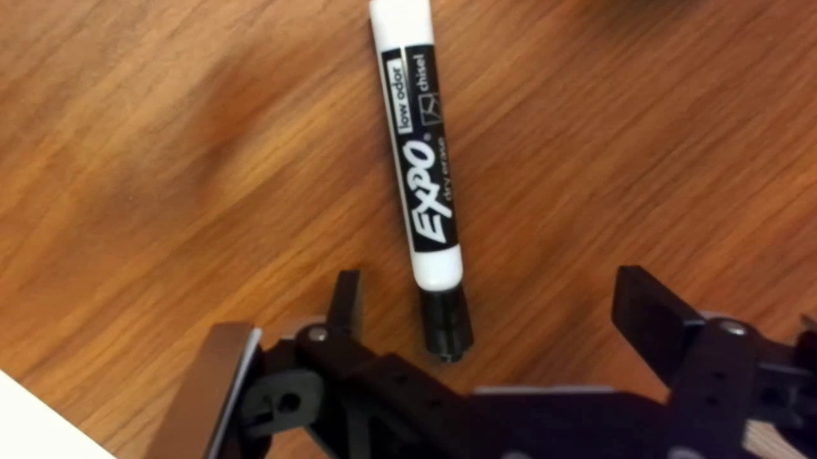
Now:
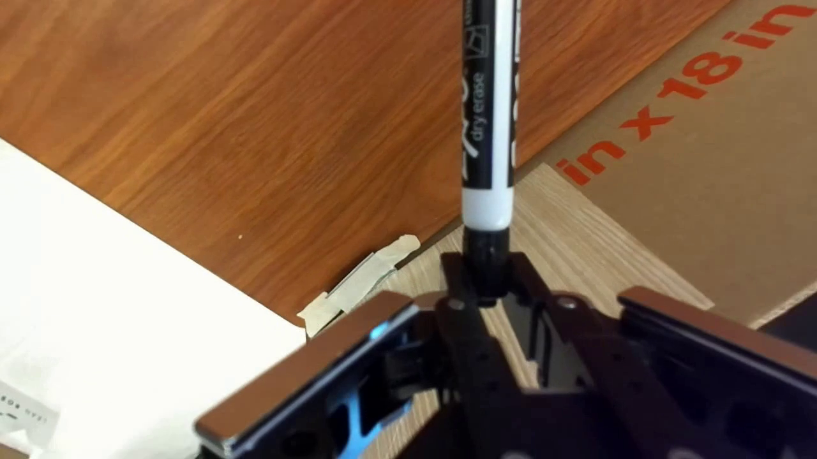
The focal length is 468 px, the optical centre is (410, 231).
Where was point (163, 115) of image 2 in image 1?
[185, 297]
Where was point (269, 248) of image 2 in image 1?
out of view
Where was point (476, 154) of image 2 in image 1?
moved
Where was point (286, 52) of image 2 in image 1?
[380, 199]
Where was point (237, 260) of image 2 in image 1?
out of view
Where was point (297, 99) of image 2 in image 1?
[390, 269]
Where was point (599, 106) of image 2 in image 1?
out of view
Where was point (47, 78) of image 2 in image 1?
[23, 243]
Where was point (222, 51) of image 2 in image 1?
[284, 200]
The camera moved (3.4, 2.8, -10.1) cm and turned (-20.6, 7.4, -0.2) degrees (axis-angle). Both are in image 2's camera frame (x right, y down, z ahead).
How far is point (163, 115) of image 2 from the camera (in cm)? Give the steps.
Match in image 1: (185, 297)
Lens distortion: small
Without the rotation = (185, 297) rotated by (20.6, -7.4, 0.2) degrees = (101, 124)
Disparity in x = 101 - 163 = -62 px
Pixels from centre = 101 - 410 = -309 px
Depth = (focal length · move right - pixels from centre · move ahead) / disparity = (468 · 3.4 - (-309) · (-10.1)) / (-62) = (1591.2 - 3120.9) / (-62) = -1529.7 / (-62) = 24.7 cm
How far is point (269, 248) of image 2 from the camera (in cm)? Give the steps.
Match in image 1: out of view, so can't triangulate
Depth by eye ≈ 30.6 cm
